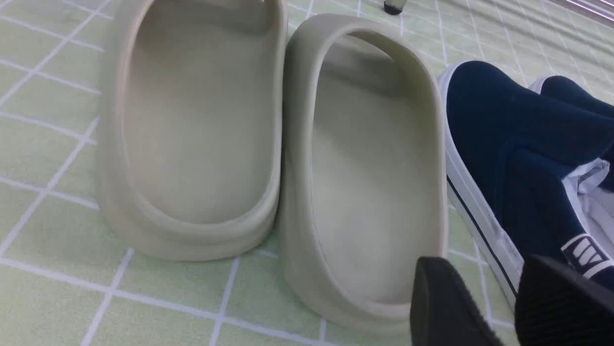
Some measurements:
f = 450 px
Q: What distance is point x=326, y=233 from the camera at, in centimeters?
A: 22.5 centimeters.
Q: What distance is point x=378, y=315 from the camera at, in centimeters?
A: 19.5 centimeters.
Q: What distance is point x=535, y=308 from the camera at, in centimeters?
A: 10.5 centimeters.
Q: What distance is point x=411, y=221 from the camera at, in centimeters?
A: 24.6 centimeters.
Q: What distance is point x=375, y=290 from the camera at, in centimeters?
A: 21.1 centimeters.
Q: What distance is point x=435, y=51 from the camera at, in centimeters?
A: 45.6 centimeters.
